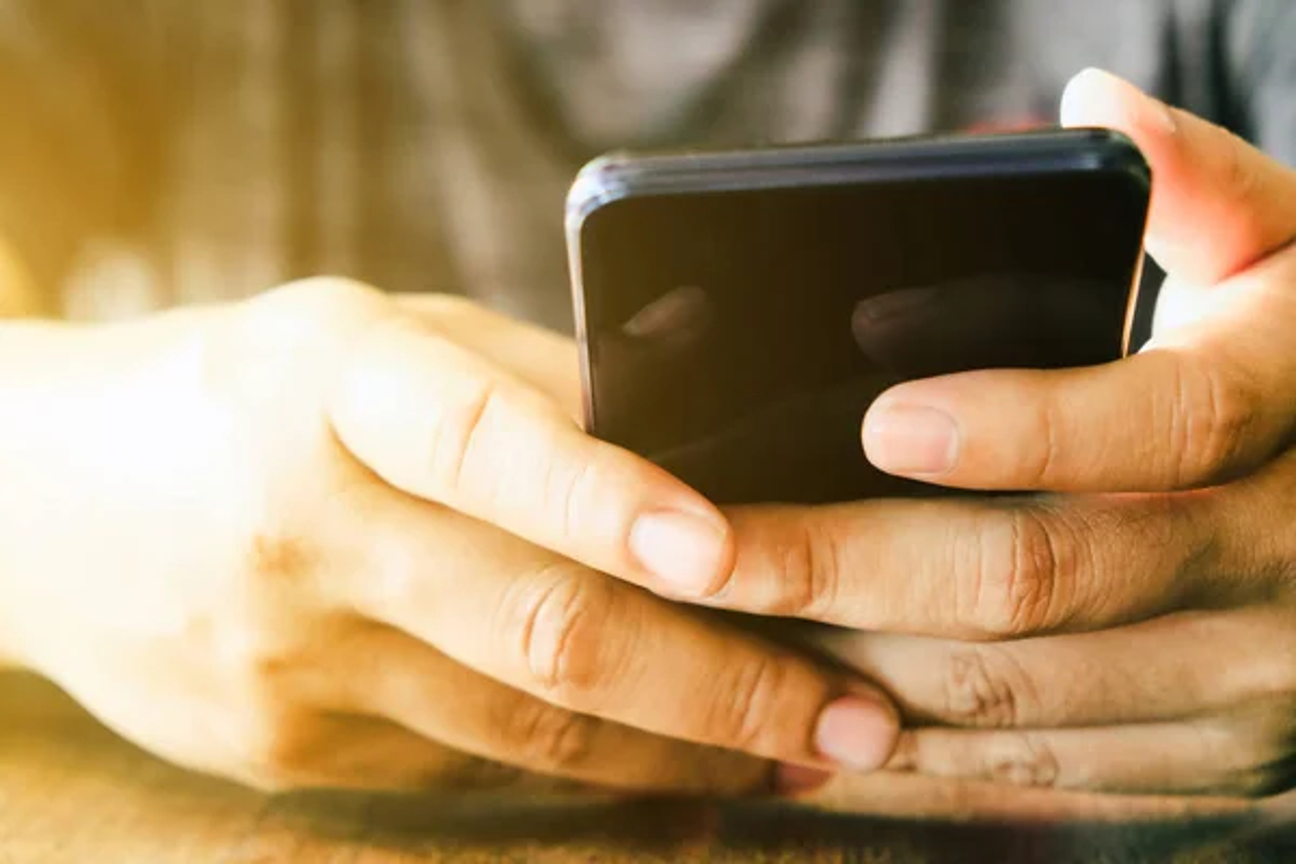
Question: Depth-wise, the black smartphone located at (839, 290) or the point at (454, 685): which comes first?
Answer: The black smartphone located at (839, 290), it seems.

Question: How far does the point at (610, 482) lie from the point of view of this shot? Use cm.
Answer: I'd estimate 16.9 cm.

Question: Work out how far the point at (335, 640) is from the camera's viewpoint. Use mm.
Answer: Around 200 mm.

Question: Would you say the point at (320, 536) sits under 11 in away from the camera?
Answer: yep

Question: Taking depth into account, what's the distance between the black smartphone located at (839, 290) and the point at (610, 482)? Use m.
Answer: My estimate is 0.038 m.

